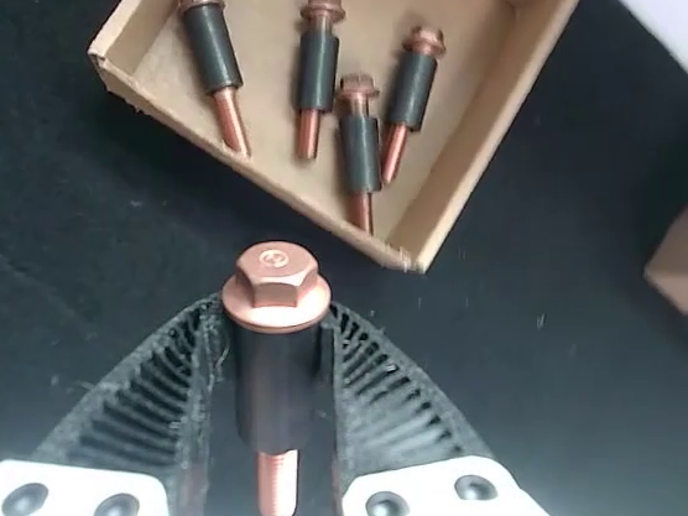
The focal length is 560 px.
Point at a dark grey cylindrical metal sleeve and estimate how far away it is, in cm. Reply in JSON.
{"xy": [206, 21], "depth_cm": 25.7}
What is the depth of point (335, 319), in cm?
12.0
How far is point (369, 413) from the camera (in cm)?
9.2
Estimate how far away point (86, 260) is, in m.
0.26
